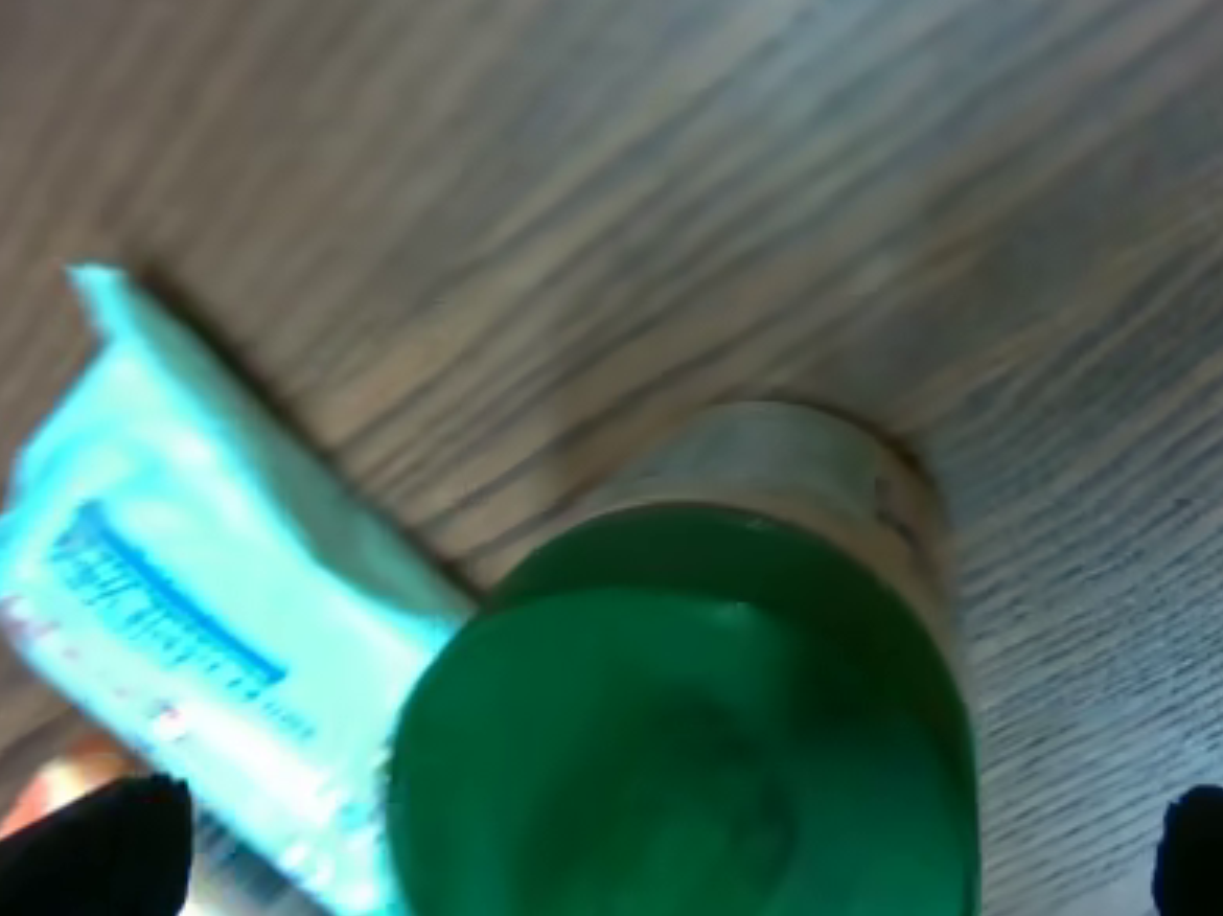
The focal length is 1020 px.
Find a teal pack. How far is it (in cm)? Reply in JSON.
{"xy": [195, 585], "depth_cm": 18.6}
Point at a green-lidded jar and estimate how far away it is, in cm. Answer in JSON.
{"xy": [682, 804], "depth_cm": 10.5}
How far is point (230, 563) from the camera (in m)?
0.183
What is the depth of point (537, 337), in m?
0.183
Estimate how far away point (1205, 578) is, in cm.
16.8
